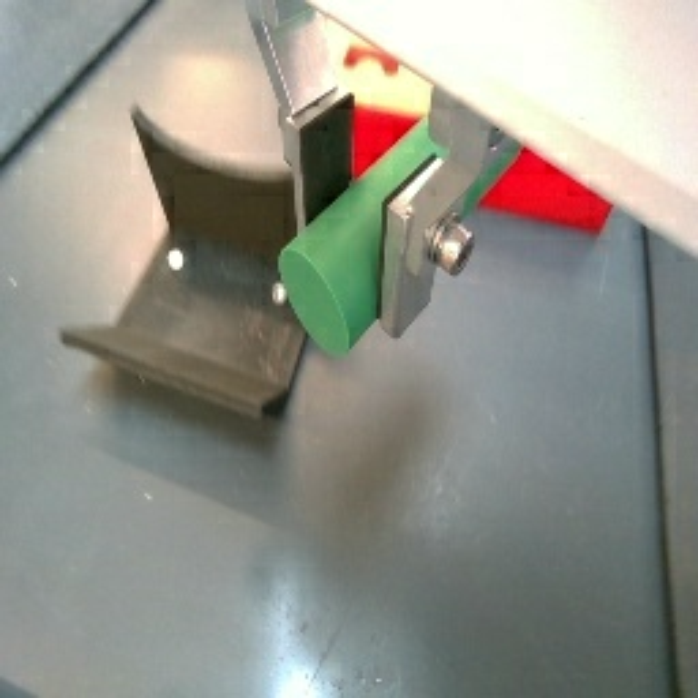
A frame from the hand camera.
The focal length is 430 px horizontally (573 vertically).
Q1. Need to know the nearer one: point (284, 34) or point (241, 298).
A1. Point (284, 34) is in front.

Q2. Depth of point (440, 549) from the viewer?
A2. It's about 21.5 centimeters away.

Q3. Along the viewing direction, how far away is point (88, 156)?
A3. It's 35.1 centimeters away.

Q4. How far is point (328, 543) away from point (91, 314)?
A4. approx 19.5 centimeters

